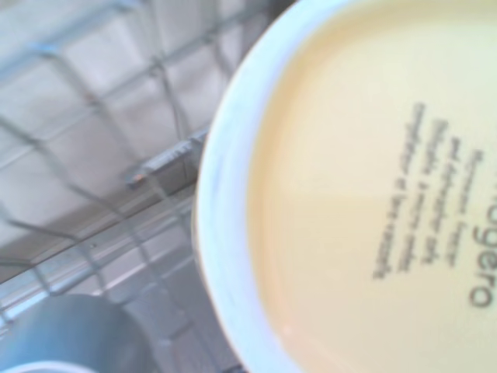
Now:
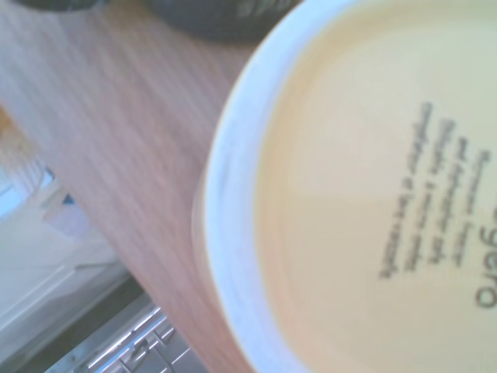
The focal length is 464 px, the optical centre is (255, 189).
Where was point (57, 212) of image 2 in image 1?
out of view
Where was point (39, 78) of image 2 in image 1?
out of view
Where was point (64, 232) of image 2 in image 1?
out of view
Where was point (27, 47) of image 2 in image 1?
out of view
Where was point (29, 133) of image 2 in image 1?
out of view
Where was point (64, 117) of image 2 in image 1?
out of view
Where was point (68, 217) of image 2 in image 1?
out of view
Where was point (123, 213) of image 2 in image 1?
out of view
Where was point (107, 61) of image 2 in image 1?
out of view
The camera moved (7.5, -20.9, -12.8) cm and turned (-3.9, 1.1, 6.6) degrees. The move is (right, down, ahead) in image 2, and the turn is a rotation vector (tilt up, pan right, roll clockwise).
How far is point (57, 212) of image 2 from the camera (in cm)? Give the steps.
In image 1: out of view, so can't triangulate
Estimated depth ≈ 22.8 cm
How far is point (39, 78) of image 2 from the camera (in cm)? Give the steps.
In image 1: out of view, so can't triangulate
Estimated depth ≈ 19.0 cm
